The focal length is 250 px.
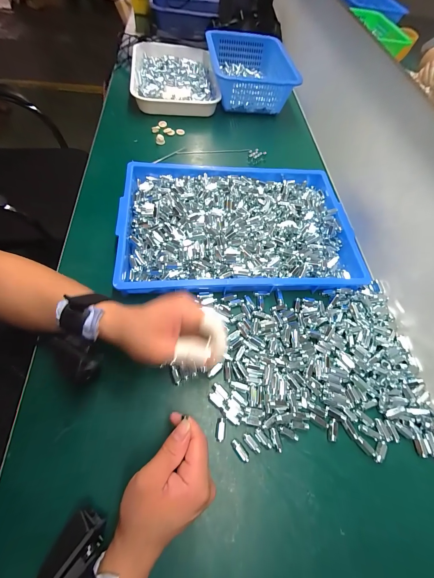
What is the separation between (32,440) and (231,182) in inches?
20.71

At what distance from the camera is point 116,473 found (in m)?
0.300

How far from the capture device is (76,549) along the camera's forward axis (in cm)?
23.6

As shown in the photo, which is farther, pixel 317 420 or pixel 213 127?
pixel 213 127

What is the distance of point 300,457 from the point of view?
328 mm

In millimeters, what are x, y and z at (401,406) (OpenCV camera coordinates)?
(265, 169, 359)

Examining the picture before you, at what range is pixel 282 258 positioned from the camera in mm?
442

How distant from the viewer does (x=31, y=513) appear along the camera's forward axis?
11.20 inches

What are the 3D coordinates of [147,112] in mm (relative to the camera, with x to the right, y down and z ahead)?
(-186, -471, 665)

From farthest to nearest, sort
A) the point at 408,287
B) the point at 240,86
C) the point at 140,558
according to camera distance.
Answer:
1. the point at 240,86
2. the point at 408,287
3. the point at 140,558

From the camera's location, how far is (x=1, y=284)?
12.06 inches

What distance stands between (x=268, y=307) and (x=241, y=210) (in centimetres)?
19.4

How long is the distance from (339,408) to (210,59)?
105.2 centimetres

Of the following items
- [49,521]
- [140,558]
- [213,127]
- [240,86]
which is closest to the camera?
[140,558]

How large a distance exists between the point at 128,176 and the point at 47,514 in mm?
528

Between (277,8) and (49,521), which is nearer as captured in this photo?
(49,521)

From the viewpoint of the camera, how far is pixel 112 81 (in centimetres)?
76.0

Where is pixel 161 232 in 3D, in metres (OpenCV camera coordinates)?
(-0.099, -0.100, 0.443)

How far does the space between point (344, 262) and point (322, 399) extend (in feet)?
0.853

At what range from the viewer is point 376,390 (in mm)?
372

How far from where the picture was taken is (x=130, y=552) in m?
0.218

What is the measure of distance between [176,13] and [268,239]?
0.965 meters

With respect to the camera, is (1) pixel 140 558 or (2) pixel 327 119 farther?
(2) pixel 327 119
